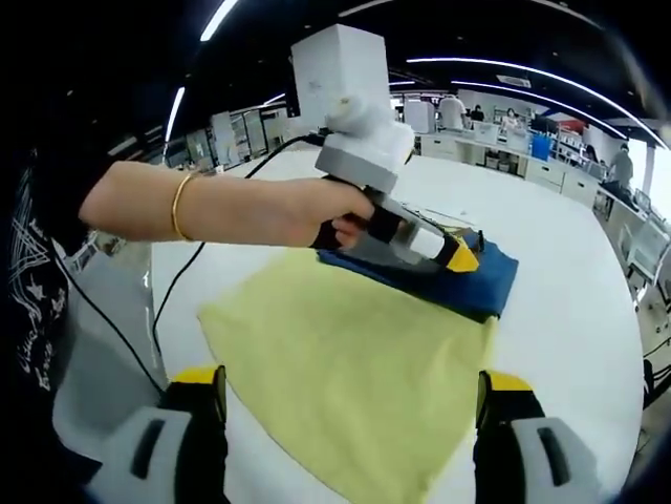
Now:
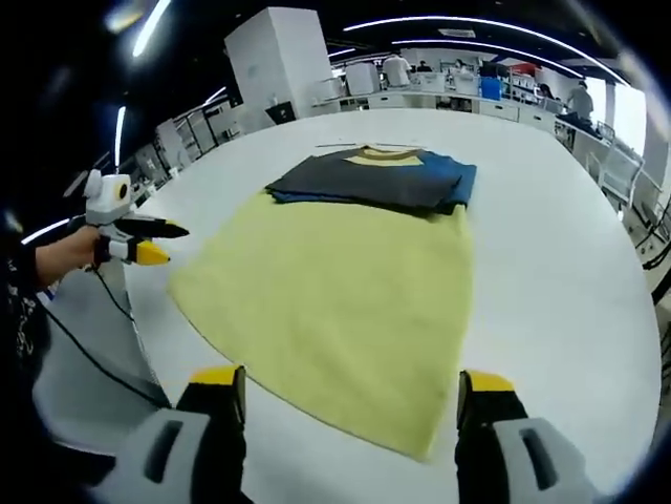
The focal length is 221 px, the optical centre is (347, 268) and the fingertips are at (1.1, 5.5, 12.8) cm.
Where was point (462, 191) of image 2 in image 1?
[500, 296]
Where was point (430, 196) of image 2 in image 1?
[468, 299]
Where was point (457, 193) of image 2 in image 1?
[495, 298]
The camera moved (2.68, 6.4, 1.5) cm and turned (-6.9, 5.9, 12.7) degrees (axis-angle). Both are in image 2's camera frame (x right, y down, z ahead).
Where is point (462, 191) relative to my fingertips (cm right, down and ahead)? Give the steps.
In image 1: (500, 296)
Lens distortion: too large to triangulate
Depth ≈ 23.7 cm
Right of the camera ≈ 14.4 cm
Down from the camera ≈ -9.6 cm
Offset = (right, down, depth) − fingertips = (14.4, -9.6, 23.7) − (1.1, 5.5, 12.8) = (13.3, -15.1, 10.9) cm
Between the fingers? no
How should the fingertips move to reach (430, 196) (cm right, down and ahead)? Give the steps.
In image 1: (468, 299)
Lens distortion: too large to triangulate
Depth ≈ 24.4 cm
Right of the camera ≈ 10.0 cm
Down from the camera ≈ -8.6 cm
Offset = (right, down, depth) − fingertips = (10.0, -8.6, 24.4) − (1.1, 5.5, 12.8) = (8.9, -14.1, 11.6) cm
Between the fingers? no
